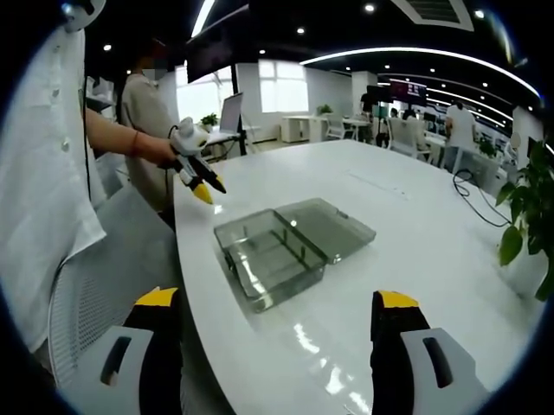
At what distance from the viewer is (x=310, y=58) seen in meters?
4.00

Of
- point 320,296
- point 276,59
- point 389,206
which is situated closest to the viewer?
point 320,296

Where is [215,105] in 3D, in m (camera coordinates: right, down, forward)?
(-1.626, -2.771, 3.986)

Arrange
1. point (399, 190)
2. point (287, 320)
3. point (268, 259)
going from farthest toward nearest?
point (399, 190) > point (268, 259) > point (287, 320)

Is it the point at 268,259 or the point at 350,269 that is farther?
the point at 268,259

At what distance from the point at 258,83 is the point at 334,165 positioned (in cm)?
492.7

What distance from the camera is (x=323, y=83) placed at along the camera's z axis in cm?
478.1

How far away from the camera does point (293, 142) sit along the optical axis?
471.5cm

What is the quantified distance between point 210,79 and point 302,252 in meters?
5.18

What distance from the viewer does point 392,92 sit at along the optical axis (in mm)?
1813

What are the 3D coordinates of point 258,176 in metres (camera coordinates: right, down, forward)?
(-0.067, -0.121, 0.626)

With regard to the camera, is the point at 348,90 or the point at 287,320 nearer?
the point at 287,320

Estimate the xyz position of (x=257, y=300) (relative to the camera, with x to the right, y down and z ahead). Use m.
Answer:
(-0.023, 0.101, 0.189)

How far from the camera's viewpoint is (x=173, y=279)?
0.893 feet

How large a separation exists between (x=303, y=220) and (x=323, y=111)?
432.2cm

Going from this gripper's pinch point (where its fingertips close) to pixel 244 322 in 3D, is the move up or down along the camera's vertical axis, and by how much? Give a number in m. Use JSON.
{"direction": "down", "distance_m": 0.079}

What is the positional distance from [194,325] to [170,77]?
5466 mm

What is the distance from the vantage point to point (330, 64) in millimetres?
4295

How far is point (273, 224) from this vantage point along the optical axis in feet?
1.14

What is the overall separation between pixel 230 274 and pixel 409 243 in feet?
1.10

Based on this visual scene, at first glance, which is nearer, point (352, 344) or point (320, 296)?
point (352, 344)

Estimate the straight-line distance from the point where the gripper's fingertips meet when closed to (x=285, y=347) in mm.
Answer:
103

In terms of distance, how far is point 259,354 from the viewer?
0.531 feet

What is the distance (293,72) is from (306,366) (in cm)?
607.0

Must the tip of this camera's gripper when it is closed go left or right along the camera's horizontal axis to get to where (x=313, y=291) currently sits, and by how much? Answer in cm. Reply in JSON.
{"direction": "right", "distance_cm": 4.6}

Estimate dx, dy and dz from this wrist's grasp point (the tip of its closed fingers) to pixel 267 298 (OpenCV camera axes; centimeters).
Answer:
(-1.6, 4.1, 7.3)

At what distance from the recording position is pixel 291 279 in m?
0.20
